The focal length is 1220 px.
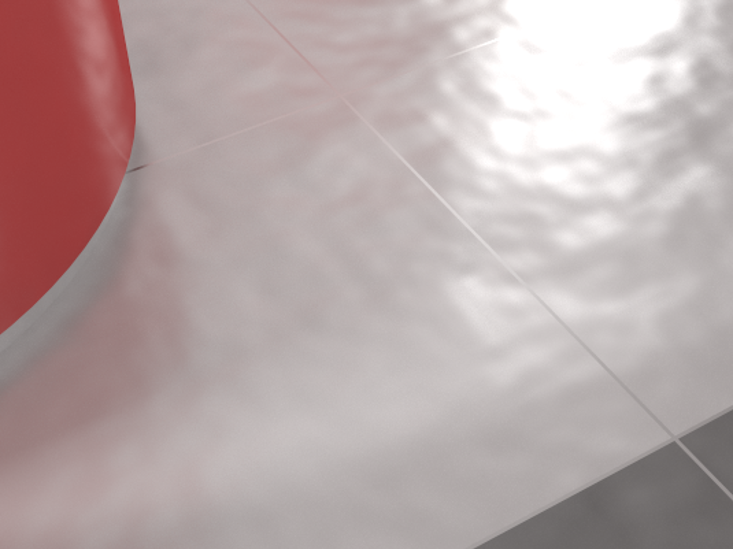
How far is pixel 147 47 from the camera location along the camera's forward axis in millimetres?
3814

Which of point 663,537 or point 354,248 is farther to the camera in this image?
point 354,248

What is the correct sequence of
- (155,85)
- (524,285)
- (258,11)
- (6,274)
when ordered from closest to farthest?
1. (6,274)
2. (524,285)
3. (155,85)
4. (258,11)

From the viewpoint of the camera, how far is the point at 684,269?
3.10 metres

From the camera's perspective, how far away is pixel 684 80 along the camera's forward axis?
3.69 meters

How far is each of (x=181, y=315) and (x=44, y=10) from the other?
0.78 m

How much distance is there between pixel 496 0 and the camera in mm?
3995

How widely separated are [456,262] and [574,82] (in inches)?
34.1

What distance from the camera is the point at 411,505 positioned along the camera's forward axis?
258 cm

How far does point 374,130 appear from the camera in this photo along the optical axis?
138 inches

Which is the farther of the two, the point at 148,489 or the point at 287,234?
the point at 287,234

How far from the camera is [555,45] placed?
3815 millimetres

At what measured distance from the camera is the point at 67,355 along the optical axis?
114 inches

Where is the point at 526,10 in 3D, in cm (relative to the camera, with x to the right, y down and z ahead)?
(51, -84, 396)

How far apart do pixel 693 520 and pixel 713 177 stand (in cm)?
116

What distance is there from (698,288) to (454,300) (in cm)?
62

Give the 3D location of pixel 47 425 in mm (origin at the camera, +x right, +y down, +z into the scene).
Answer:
(-722, 342, 2749)

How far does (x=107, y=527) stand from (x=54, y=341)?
574 mm

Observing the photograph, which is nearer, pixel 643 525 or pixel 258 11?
pixel 643 525

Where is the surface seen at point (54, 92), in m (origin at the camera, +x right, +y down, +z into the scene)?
(-0.69, -0.40, 2.74)

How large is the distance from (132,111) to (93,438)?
1.01 m

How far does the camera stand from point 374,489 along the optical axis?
2613 mm

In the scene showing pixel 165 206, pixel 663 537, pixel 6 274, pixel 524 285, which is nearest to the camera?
pixel 663 537
